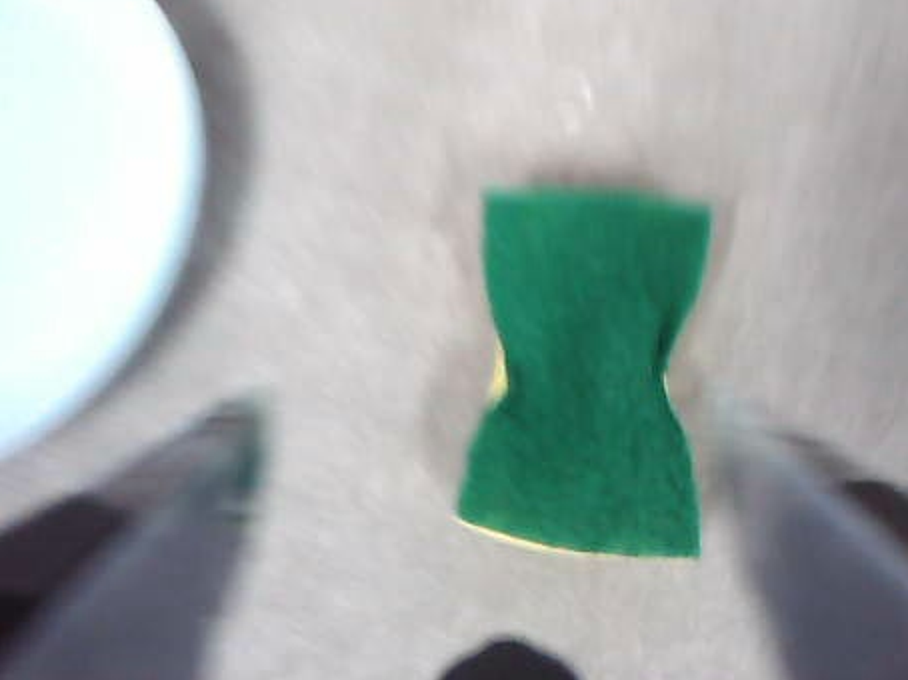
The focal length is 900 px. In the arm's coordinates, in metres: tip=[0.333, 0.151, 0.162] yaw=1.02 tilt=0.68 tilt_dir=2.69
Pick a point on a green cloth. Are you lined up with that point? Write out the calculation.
Green cloth: pixel (595, 449)
Going straight down, the gripper lands at: (526, 465)
Gap right in the image ~ 0.020 m
Gap up in the image ~ 0.003 m
Image right, in the arm's axes = (cos(yaw), sin(yaw)) = (cos(1.02), sin(1.02)) = (0.523, 0.852)
Image up, in the arm's axes = (-sin(yaw), cos(yaw)) = (-0.852, 0.523)
Move = gap right * image right + gap up * image up = 0.020 * (0.523, 0.852) + 0.003 * (-0.852, 0.523) = (0.008, 0.019) m
Target = tip + move = (0.333, 0.151) + (0.008, 0.019) = (0.341, 0.170) m
Distance to move = sqrt(0.008**2 + 0.019**2) = 0.021 m
Lined up (within 0.02 m)? 0.021 >= 0.02, so no
